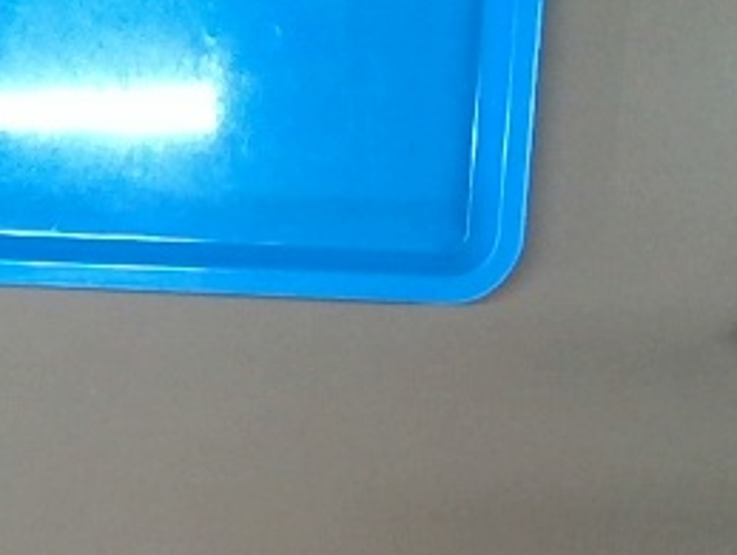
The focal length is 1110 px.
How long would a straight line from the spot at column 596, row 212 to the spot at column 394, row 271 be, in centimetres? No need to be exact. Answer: Around 11 centimetres, point to point.
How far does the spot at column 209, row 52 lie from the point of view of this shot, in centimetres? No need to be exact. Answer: It's about 60 centimetres away.
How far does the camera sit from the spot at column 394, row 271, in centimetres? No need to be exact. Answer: Its depth is about 59 centimetres.
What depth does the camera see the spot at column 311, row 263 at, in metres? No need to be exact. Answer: 0.59 metres from the camera.
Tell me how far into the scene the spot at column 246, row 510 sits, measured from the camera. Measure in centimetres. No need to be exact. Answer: Maybe 61 centimetres.
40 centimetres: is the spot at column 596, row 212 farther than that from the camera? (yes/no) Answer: yes
